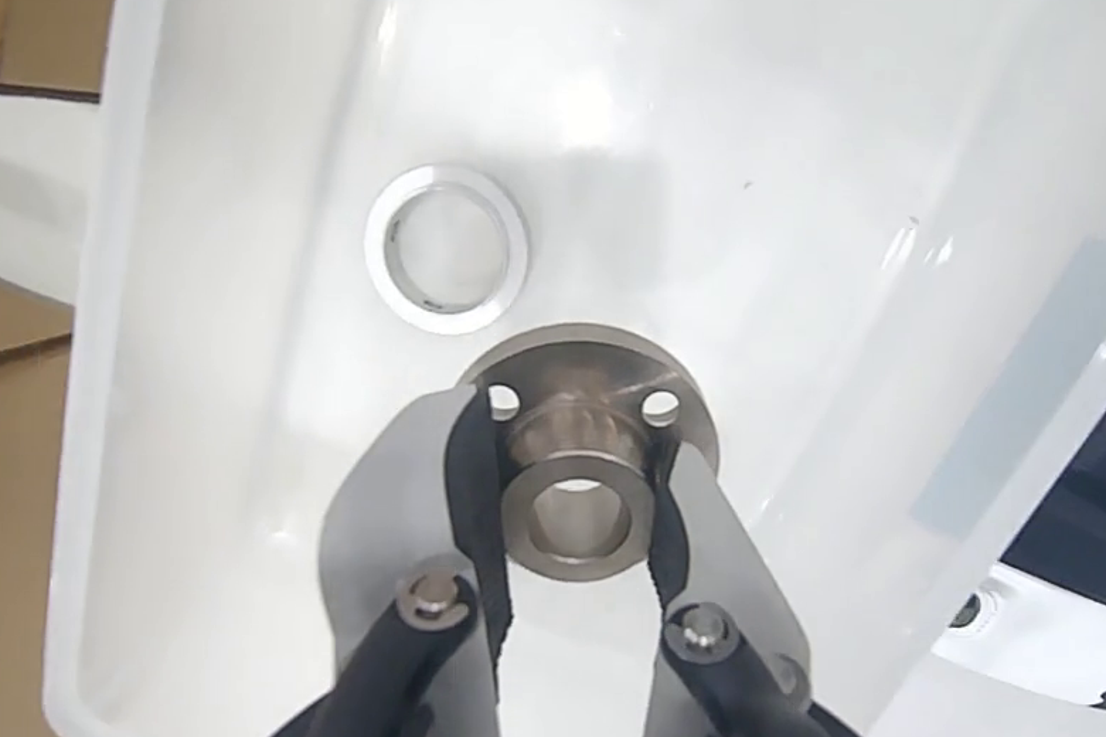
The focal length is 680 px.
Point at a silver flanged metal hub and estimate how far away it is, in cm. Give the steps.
Location: (586, 406)
Edges: (567, 324), (631, 564)
Size in the image = sqrt((631 - 567)^2 + (564 - 324)^2) = 248 px
True size ≈ 4.8 cm
Distance from the camera = focal length * true size / size in the image = 680 * 4.8 / 248 = 13.2 cm
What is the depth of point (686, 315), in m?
0.220
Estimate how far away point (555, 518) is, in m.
0.136
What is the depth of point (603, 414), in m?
0.130
